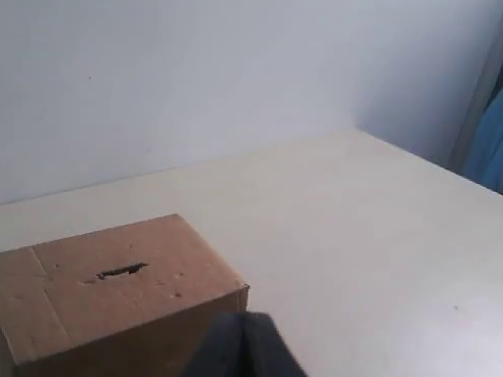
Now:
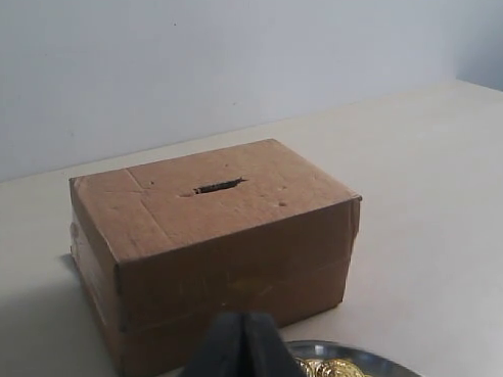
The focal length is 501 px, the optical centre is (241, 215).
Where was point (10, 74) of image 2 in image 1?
out of view
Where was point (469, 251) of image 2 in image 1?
[345, 317]
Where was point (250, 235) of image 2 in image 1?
[145, 328]
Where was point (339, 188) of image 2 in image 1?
[231, 276]
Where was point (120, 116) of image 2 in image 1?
[31, 162]
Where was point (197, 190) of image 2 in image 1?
[100, 276]
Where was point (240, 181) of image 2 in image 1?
[142, 265]
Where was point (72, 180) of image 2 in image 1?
out of view
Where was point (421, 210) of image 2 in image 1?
[310, 273]
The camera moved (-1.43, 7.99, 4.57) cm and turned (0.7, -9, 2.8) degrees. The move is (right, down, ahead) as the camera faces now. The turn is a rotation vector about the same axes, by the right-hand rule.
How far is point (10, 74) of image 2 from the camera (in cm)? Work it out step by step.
Same point in image 1: out of view, so can't triangulate
Estimated depth ≈ 57.8 cm
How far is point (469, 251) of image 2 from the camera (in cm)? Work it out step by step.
Same point in image 1: (345, 317)
Lens distortion: small
Without the rotation = (345, 317) rotated by (-0.7, 9, -2.8) degrees = (436, 321)
Disparity in y = 321 - 251 = 70 px
Pixels from centre = 321 - 215 = 106 px
Depth = (focal length · move down - pixels from centre · move ahead) / disparity = (501 · 7.99 - 106 · 4.57) / 70 = (4002.99 - 484.42) / 70 = 3518.57 / 70 = 50.3 cm
